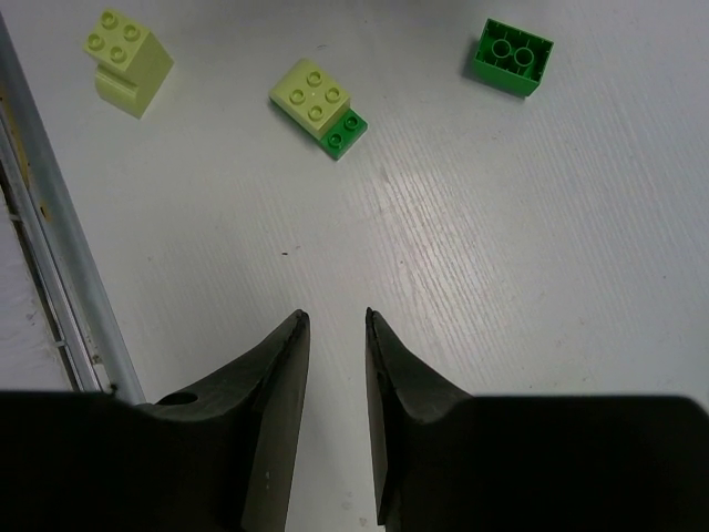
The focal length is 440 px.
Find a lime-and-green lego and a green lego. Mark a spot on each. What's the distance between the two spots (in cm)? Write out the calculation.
Lime-and-green lego: pixel (319, 105), depth ≈ 27.3 cm
Green lego: pixel (510, 55), depth ≈ 29.1 cm
Difference across the image ≈ 13.4 cm
Depth difference = 29.1 - 27.3 = 1.8 cm
Distance = sqrt(difference across the image^2 + depth difference^2) = sqrt(13.4^2 + 1.8^2) = 13.5 cm
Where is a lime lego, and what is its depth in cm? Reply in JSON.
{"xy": [130, 61], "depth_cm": 26.7}
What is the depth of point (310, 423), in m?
0.294
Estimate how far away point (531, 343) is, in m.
0.300
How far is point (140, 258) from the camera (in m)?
0.298
